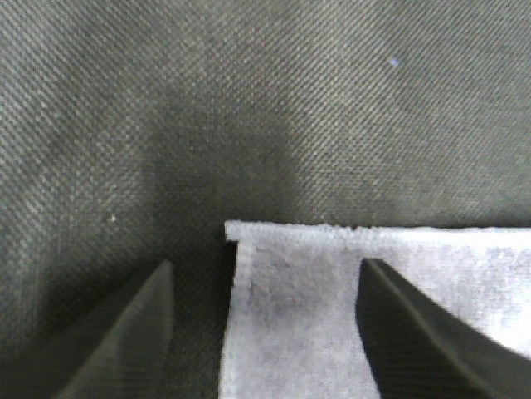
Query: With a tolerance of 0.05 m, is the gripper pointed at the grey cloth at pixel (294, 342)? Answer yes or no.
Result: Yes.
